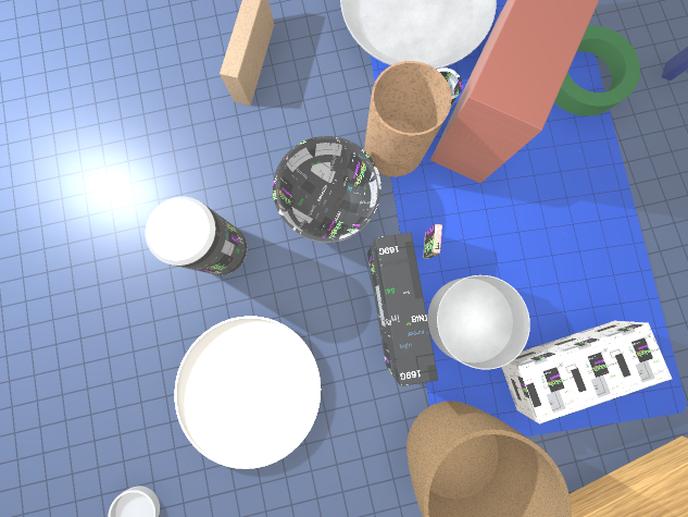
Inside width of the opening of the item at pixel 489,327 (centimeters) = 10.1
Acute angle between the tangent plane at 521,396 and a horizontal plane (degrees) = 90
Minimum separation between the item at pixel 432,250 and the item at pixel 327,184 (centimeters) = 6.8
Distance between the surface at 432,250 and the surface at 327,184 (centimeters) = 15.9
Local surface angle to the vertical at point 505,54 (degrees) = 90
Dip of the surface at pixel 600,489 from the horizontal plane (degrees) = 90
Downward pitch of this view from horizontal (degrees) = 83
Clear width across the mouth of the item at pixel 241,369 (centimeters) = 16.6
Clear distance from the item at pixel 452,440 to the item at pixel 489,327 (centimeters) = 4.1
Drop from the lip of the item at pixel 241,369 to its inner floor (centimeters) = 1.1
